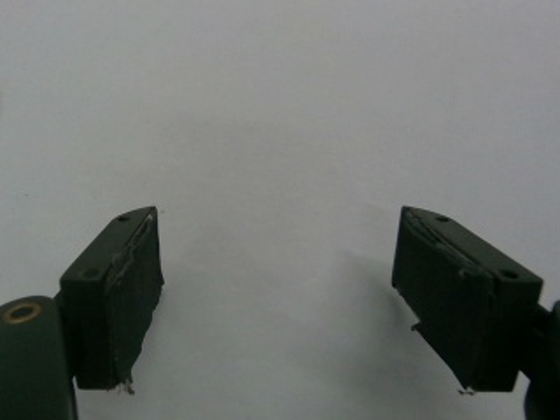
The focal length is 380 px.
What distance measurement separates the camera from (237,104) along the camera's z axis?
0.490 ft

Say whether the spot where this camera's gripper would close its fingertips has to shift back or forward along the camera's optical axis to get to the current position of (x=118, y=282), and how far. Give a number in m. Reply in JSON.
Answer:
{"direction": "back", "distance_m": 0.048}

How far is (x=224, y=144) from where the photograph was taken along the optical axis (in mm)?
138

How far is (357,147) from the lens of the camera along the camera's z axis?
144mm

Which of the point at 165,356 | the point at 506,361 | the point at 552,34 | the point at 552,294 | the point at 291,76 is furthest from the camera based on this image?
the point at 552,34

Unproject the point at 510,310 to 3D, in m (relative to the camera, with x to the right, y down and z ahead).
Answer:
(0.038, 0.017, 0.067)

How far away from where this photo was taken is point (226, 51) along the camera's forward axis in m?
0.165

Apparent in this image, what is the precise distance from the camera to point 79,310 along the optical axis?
0.199 feet

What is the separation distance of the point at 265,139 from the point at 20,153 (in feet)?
0.287

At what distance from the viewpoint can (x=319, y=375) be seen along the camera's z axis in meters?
0.101

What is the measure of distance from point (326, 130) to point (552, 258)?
8.5 cm

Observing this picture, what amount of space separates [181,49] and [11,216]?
9.7 centimetres

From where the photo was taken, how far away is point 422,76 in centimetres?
17.0

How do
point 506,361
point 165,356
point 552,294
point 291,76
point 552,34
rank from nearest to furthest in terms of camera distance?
point 506,361 < point 165,356 < point 552,294 < point 291,76 < point 552,34

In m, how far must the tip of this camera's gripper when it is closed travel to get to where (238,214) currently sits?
0.017

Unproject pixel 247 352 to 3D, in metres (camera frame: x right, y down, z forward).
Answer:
(-0.009, 0.038, 0.102)

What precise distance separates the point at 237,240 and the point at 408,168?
0.225ft

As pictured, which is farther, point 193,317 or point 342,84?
point 342,84

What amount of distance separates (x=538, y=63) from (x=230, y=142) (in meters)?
0.148

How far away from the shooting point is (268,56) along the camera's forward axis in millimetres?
166

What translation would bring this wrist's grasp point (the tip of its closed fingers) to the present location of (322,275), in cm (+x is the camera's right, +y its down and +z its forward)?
(1.4, 1.3, 0.3)

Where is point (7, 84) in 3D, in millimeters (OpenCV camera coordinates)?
(-109, -50, 142)

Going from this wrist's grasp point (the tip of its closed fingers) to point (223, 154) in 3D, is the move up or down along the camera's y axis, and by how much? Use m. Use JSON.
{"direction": "up", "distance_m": 0.026}

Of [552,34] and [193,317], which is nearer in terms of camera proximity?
[193,317]

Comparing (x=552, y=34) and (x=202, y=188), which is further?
(x=552, y=34)

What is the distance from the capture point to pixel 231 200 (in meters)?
0.126
